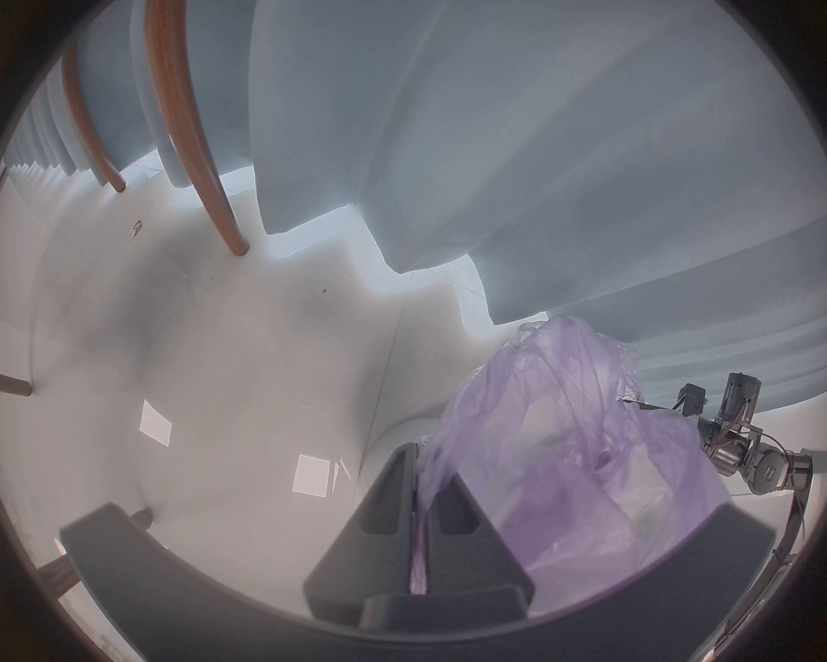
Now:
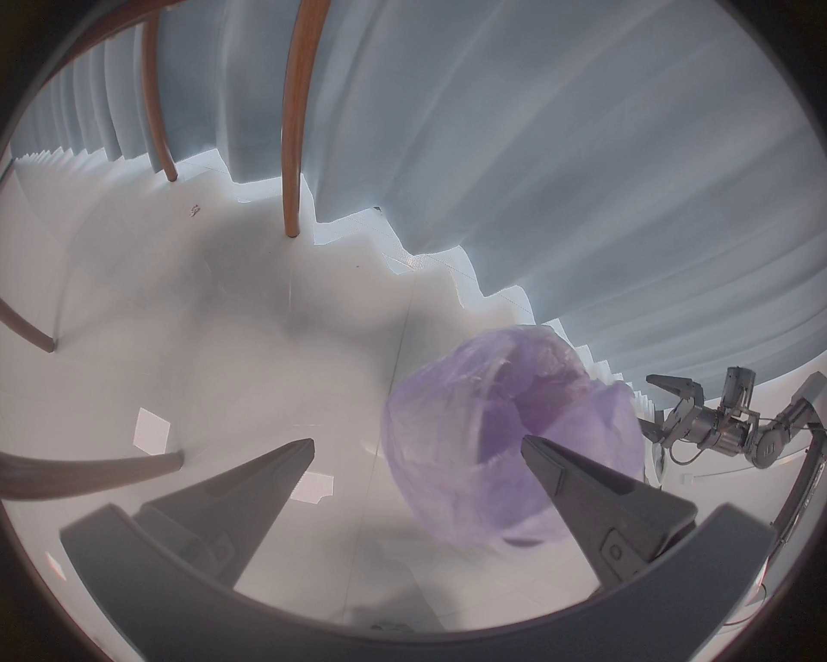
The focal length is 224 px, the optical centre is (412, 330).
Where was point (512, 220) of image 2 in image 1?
[543, 230]
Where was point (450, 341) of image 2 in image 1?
[447, 385]
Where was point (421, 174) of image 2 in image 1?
[405, 159]
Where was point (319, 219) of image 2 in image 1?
[269, 230]
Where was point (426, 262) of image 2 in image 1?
[420, 277]
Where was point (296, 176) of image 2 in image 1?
[213, 183]
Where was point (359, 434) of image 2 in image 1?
[328, 504]
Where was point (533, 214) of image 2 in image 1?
[576, 225]
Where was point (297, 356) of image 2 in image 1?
[249, 418]
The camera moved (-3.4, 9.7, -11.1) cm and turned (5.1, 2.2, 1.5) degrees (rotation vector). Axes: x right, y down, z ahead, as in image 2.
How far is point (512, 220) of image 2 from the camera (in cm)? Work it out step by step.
Match in image 1: (543, 230)
Lens distortion: too large to triangulate
Depth by eye: about 37.6 cm
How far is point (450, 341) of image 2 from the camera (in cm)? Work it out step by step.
Match in image 1: (447, 385)
Lens distortion: small
Corrected for the turn = (447, 385) rotated by (-5.1, -2.2, -1.5) degrees = (441, 405)
Disparity in y = 405 - 341 = 64 px
Pixels from centre = 405 - 330 = 75 px
Depth = (focal length * move down - pixels from centre * move ahead) / disparity = (224 * 9.7 - 75 * (-11.1)) / 64 = (2172.8 - (-832.5)) / 64 = 3005.3 / 64 = 47.0 cm
